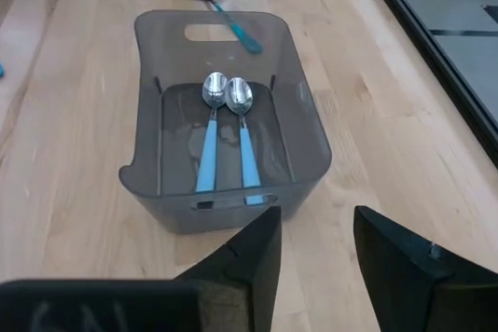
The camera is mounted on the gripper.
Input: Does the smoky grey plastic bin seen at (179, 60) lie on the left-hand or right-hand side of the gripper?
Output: Left.
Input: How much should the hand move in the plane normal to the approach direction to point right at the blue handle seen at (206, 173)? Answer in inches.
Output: Left 3.3 in; down 1.7 in.
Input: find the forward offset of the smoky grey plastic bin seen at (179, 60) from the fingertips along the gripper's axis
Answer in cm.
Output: 23.6 cm.
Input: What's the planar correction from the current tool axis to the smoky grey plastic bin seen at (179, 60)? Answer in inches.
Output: Left 4.9 in; up 1.9 in.
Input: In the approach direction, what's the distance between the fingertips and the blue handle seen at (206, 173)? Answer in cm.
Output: 15.1 cm.
